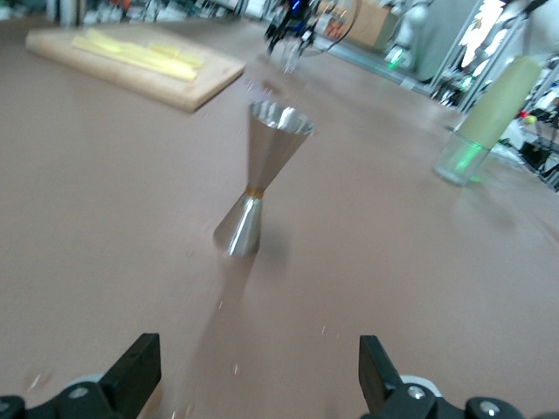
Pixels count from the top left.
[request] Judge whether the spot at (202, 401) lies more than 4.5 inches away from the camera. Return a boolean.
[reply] true
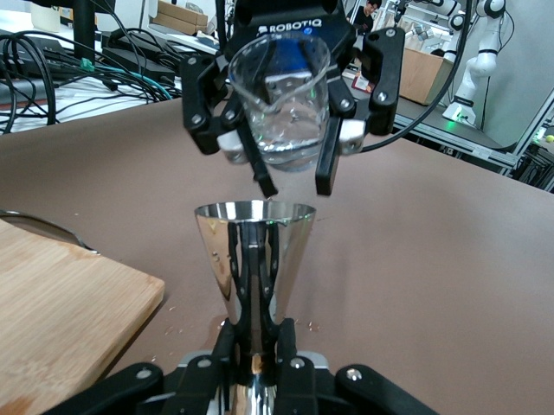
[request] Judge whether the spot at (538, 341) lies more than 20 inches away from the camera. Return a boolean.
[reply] false
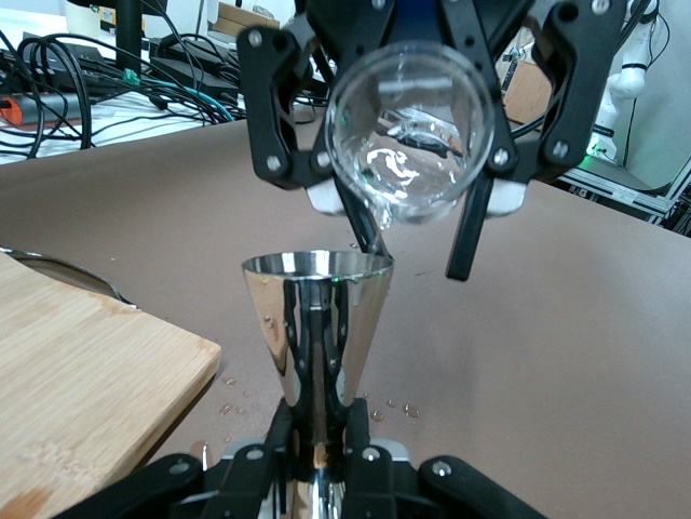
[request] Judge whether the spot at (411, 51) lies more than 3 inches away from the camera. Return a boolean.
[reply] true
